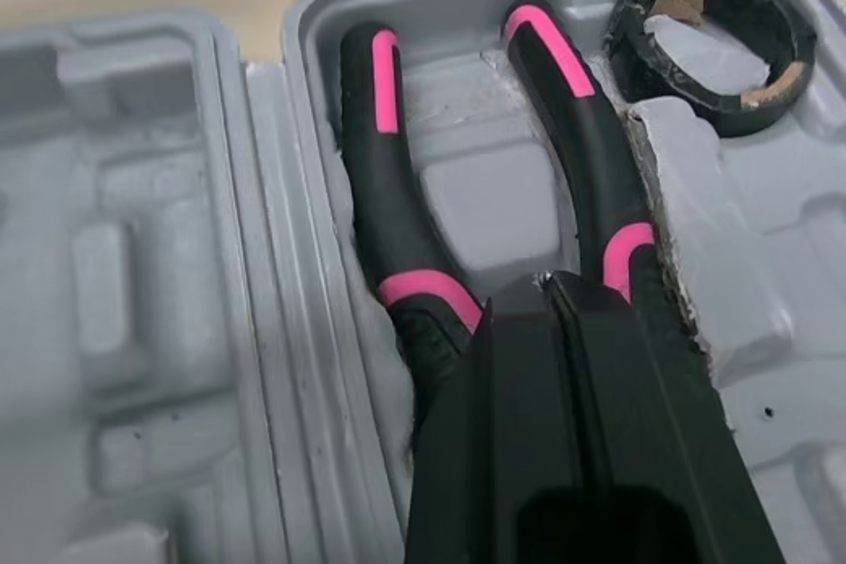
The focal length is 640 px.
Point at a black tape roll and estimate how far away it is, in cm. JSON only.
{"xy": [741, 4], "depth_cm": 14.8}
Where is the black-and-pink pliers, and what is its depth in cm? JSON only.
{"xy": [412, 271], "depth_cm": 10.7}
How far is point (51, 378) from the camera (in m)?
0.105
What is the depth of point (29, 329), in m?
0.109
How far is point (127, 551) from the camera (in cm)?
8.6
